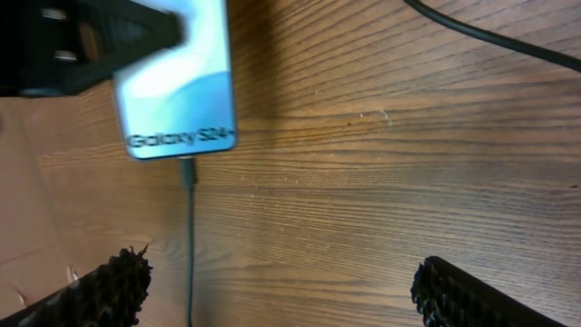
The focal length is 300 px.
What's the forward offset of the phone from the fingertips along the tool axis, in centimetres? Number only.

12.5

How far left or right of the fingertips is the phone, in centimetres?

left 7.6

